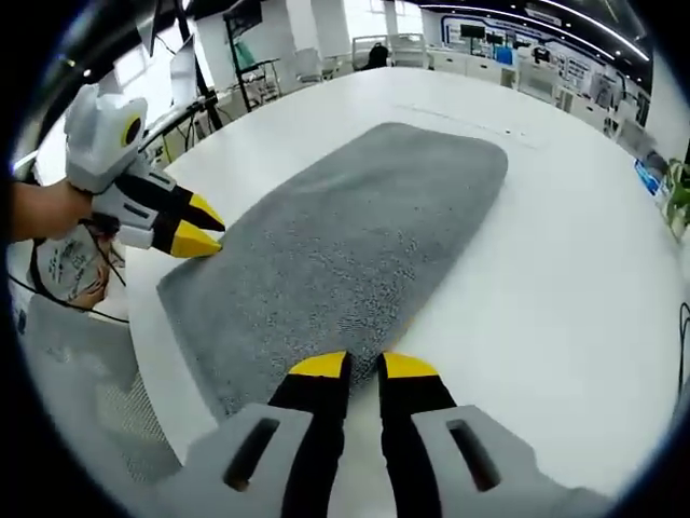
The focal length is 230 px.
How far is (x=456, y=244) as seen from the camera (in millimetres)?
157

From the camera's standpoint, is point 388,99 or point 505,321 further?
point 388,99

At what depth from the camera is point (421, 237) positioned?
6.08 inches

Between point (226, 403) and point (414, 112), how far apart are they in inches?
18.91

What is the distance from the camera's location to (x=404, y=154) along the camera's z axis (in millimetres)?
229

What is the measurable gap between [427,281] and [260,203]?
0.566 feet

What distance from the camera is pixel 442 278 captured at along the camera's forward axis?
0.16 m

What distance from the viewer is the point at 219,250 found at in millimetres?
181

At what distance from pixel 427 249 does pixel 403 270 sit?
0.02 metres

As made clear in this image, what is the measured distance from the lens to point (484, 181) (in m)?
0.19

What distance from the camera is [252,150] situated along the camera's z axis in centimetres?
34.9

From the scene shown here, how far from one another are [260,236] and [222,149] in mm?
365

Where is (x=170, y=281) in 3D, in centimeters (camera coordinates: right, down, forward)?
(-17.3, 2.7, 16.0)

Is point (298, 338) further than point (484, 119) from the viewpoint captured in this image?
No

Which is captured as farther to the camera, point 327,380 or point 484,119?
point 484,119

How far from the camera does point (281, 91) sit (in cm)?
238.8

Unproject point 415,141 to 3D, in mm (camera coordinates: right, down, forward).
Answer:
(71, -132, 244)

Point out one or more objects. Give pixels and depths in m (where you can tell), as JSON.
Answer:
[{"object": "towel", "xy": [345, 227], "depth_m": 0.170}, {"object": "grey mesh chair", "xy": [97, 399]}]
